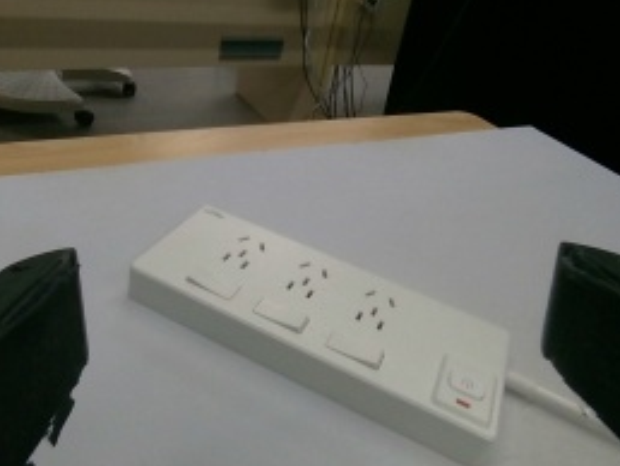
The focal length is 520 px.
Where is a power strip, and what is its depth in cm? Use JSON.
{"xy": [320, 330], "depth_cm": 28.4}
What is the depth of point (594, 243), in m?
0.45
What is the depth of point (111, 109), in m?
2.01
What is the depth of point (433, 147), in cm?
56.9
